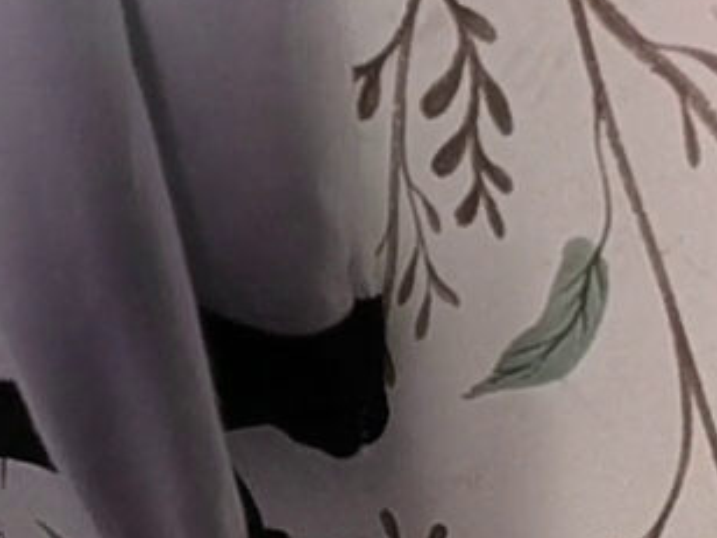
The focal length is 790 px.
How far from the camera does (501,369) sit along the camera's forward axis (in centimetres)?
11.1

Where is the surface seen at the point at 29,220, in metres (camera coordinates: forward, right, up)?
(0.108, -0.047, 0.006)

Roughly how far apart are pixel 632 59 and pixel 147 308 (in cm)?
7.3

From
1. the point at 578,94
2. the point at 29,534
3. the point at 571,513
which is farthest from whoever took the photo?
the point at 29,534

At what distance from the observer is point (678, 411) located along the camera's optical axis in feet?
0.35

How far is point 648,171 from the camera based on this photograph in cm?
9.6

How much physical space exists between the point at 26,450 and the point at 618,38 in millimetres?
122

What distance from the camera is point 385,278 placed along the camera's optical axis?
11.0 centimetres

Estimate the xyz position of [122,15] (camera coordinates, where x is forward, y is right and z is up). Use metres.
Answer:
(0.097, -0.031, 0.033)

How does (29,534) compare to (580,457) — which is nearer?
(580,457)

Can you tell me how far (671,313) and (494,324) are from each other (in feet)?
0.08

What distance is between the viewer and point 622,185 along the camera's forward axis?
97mm

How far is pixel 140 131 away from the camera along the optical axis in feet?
0.33

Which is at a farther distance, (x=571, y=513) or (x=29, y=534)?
(x=29, y=534)

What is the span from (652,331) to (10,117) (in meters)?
0.09

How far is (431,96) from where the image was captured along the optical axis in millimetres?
99

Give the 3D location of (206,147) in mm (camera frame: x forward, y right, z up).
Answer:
(104, -20, 16)

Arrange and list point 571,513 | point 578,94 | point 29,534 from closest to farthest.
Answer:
point 578,94 → point 571,513 → point 29,534

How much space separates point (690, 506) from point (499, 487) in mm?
30

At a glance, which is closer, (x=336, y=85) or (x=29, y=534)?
(x=336, y=85)

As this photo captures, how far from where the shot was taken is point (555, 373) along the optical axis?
109 millimetres

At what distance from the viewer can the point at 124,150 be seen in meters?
0.10
